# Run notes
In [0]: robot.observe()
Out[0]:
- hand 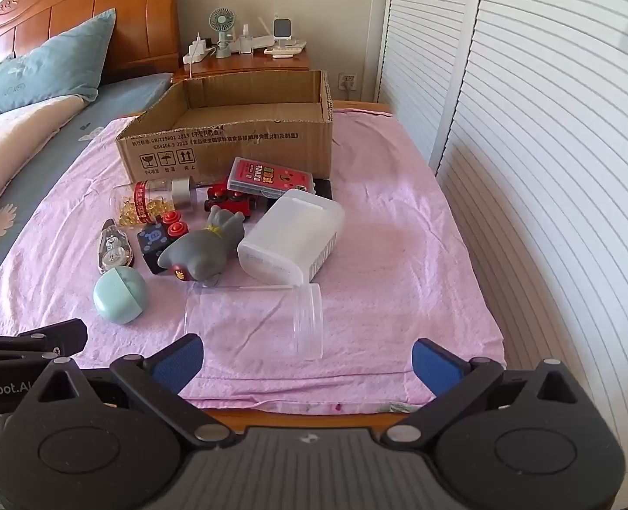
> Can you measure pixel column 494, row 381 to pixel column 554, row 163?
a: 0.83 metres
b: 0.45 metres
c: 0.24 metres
b: 0.45 metres
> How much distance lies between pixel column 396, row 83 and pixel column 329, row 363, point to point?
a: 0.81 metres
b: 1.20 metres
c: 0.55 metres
b: 1.20 metres
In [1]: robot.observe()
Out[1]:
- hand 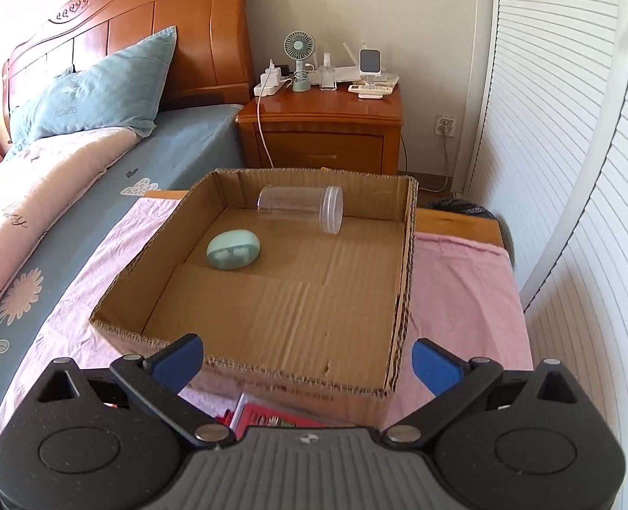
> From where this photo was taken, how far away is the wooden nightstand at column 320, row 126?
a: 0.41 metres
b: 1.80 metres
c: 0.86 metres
c: 0.86 metres
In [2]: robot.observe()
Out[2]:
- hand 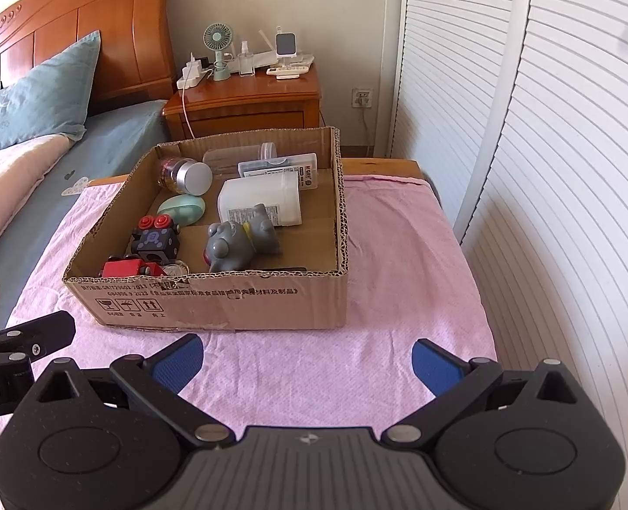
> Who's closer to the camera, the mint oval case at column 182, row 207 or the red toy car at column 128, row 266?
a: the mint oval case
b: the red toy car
b: the red toy car
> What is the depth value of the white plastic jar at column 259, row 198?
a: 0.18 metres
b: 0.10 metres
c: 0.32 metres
c: 0.32 metres
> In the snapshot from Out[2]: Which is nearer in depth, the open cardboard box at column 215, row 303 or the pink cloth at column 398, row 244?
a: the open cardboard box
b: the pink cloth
a: the open cardboard box
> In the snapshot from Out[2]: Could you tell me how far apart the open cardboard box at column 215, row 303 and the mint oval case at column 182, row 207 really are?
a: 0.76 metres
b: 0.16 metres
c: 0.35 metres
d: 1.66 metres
b: 0.16 metres
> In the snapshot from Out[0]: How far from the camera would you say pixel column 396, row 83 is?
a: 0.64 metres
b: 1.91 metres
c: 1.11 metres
c: 1.11 metres
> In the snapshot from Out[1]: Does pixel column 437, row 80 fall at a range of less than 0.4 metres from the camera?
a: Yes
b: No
b: No
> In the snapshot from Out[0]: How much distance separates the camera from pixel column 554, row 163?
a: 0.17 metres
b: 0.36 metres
b: 0.36 metres
